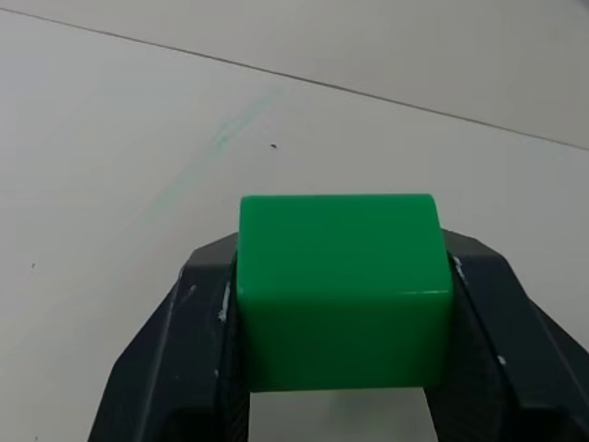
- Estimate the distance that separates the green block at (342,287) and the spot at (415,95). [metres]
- Approximately 0.115 m
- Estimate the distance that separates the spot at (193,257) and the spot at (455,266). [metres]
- Approximately 0.037 m
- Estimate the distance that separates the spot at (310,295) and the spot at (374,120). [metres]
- Approximately 0.103 m
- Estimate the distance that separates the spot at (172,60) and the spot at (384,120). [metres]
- Approximately 0.084 m
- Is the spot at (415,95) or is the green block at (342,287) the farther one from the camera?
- The spot at (415,95)
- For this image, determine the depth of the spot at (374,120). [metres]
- Approximately 0.162 m
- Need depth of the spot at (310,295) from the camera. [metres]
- Approximately 0.069 m
